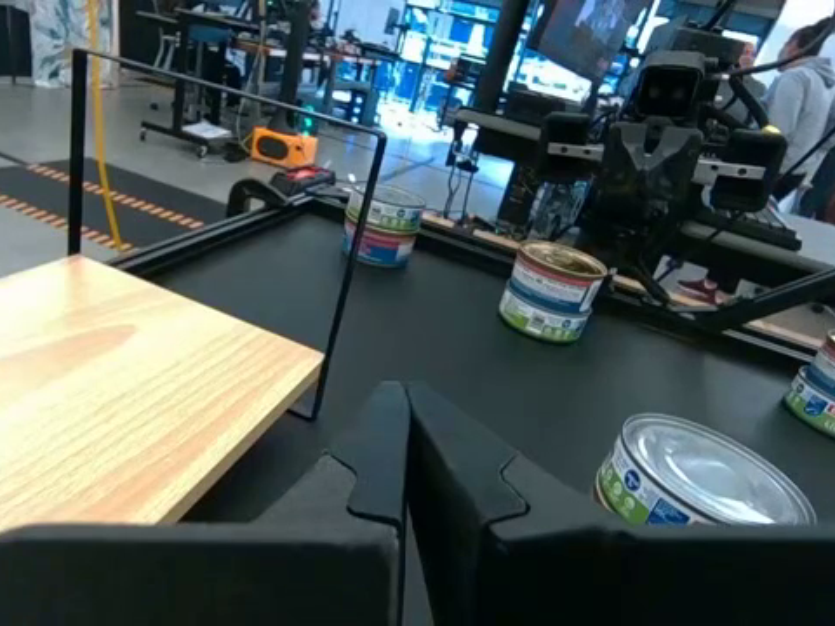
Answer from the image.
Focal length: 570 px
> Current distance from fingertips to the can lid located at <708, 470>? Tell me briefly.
roughly 0.232 metres
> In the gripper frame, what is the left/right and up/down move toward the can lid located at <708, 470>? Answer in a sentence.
It's 0.162 metres right and 0.104 metres down in the gripper's frame.
